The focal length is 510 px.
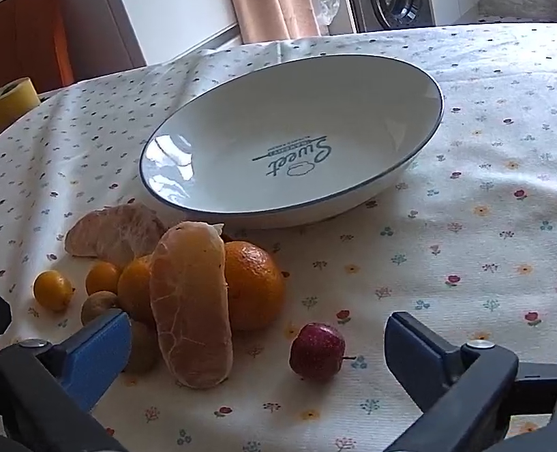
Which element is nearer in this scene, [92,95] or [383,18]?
[92,95]

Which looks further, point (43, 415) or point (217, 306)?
point (217, 306)

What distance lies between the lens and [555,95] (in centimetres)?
33.7

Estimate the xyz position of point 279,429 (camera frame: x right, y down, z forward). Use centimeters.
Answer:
(0.1, 8.4, 19.7)

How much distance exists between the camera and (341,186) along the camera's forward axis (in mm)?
314

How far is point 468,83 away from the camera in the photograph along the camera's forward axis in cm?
39.0

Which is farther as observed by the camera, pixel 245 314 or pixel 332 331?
pixel 245 314

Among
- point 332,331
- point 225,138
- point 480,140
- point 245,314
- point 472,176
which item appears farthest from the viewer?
point 225,138

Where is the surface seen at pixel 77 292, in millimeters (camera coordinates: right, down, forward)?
(-126, 43, 303)

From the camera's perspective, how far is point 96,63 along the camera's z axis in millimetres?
1194

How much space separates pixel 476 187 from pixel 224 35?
1141 millimetres

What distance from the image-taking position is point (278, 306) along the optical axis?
9.38 inches

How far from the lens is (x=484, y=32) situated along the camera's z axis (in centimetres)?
47.6

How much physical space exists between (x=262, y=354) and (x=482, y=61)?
1.105ft

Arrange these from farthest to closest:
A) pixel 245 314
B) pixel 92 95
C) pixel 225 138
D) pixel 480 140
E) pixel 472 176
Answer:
pixel 92 95, pixel 225 138, pixel 480 140, pixel 472 176, pixel 245 314

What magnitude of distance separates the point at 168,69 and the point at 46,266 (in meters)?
0.373

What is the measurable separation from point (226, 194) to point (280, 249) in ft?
0.230

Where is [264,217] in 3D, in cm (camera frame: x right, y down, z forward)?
(-0.7, -0.4, 26.3)

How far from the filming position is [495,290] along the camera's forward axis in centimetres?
22.5

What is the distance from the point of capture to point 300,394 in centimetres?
21.0

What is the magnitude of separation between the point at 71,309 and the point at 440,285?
0.696 ft

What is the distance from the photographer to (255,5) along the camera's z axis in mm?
1283

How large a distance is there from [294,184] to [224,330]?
136mm
